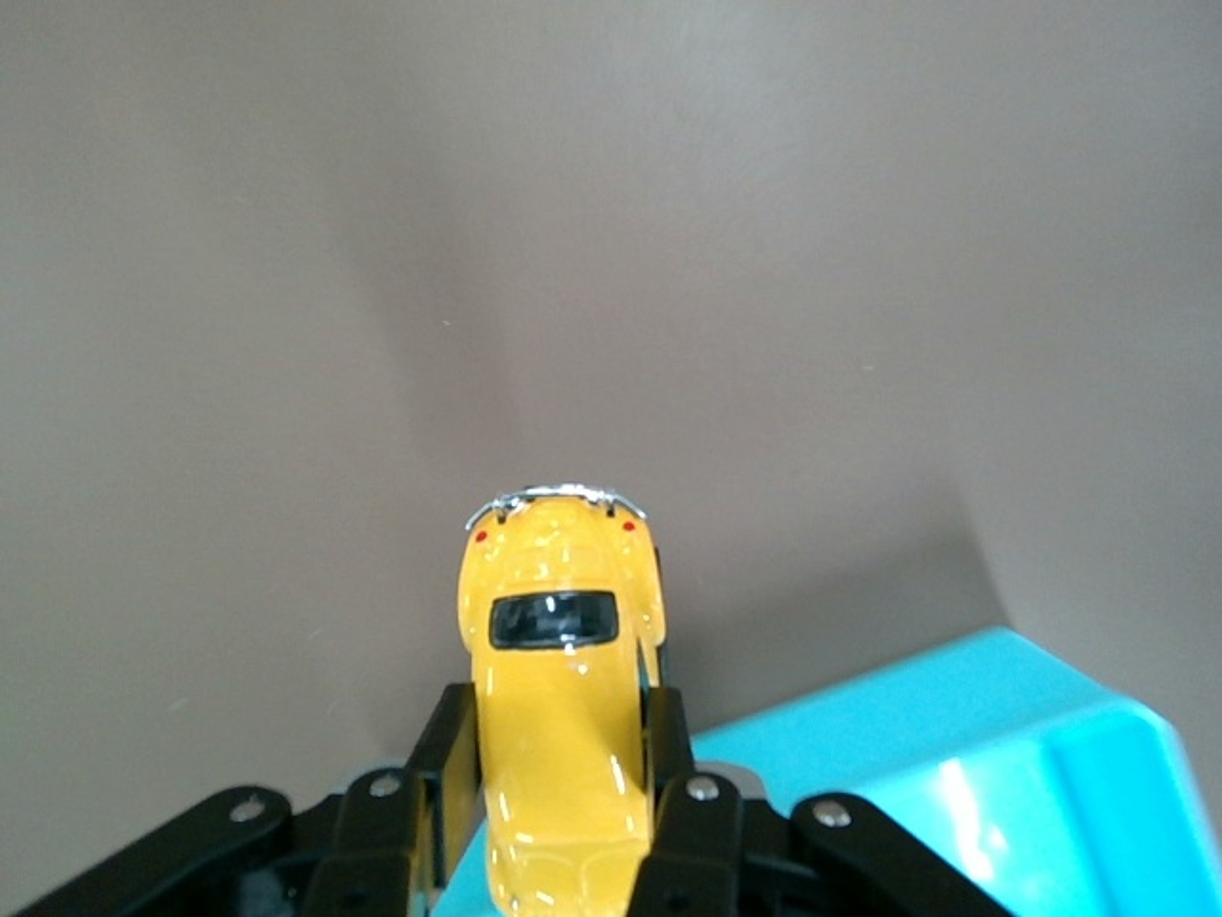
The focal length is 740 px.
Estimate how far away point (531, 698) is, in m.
0.152
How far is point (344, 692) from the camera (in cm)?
39.6
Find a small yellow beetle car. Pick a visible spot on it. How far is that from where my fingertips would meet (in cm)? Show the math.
Where the fingertips would meet: at (567, 730), depth ≈ 16.4 cm
Small yellow beetle car: at (554, 667), depth ≈ 15.2 cm
Forward = object depth - fingertip depth = 15.2 - 16.4 = -1.2 cm
Right of the fingertips ≈ -0.2 cm
Down from the fingertips ≈ -1.7 cm
Straight-line distance = √(forward² + right² + down²) = √((-1.2)² + (-0.2)² + (-1.7)²) = 2.1 cm
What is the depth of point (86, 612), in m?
0.397
